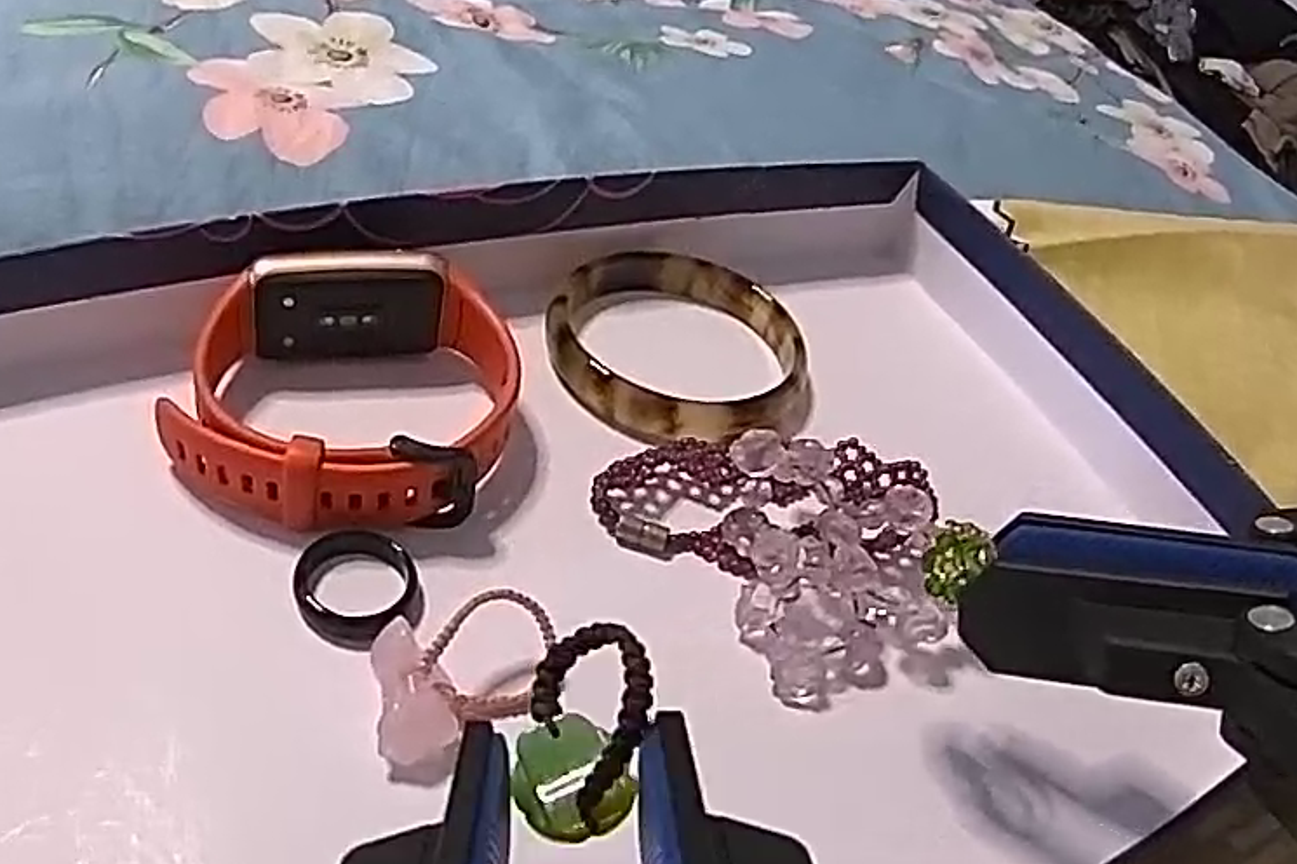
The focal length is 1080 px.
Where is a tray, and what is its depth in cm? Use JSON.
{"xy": [28, 734], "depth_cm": 15.7}
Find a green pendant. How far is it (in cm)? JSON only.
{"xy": [559, 749], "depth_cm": 12.2}
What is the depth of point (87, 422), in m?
0.21
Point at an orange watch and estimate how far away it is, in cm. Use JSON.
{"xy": [338, 300], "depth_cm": 22.0}
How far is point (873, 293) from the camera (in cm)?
29.0
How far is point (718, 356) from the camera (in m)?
0.26
